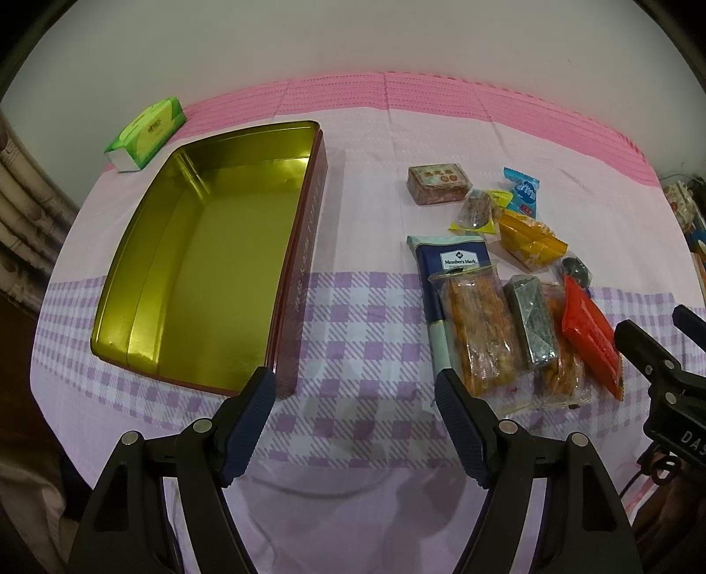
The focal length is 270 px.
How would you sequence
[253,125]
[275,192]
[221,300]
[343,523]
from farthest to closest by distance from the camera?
1. [253,125]
2. [275,192]
3. [221,300]
4. [343,523]

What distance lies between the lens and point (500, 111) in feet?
0.97

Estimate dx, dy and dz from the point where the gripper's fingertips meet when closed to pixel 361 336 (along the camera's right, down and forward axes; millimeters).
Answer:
(5, -9, 55)

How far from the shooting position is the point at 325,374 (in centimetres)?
17.7

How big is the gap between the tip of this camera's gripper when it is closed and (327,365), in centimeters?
5.3

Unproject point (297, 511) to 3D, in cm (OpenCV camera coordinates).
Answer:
(-3.8, 14.3, 14.0)

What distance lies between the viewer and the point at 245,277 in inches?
8.31

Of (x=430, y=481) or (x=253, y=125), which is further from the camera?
(x=253, y=125)

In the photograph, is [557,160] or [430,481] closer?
[430,481]

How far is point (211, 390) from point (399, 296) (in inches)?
5.55

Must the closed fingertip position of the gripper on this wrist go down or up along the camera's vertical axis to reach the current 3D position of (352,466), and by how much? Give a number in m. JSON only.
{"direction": "down", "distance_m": 0.073}

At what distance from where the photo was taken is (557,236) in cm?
20.8

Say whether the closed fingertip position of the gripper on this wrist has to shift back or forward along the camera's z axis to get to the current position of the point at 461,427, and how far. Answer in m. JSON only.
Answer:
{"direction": "back", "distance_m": 0.051}

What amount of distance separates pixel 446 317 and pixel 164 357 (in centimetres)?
22.6

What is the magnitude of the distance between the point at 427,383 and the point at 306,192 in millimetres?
157

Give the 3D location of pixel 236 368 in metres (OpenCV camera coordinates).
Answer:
(-0.087, 0.051, 0.183)

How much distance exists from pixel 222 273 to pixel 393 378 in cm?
16.3

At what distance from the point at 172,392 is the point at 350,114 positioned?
0.36 meters

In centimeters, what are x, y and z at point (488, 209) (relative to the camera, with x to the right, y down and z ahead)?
(11.0, -7.4, 19.6)

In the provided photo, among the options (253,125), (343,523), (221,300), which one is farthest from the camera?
(253,125)

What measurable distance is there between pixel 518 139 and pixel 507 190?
0.12 meters

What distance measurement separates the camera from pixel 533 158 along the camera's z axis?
252 millimetres

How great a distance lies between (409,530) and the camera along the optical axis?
131mm

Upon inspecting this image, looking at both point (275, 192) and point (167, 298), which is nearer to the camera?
point (167, 298)

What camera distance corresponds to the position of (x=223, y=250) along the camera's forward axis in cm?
22.3

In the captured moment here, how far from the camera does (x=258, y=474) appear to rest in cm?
15.0

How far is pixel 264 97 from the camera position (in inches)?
13.22
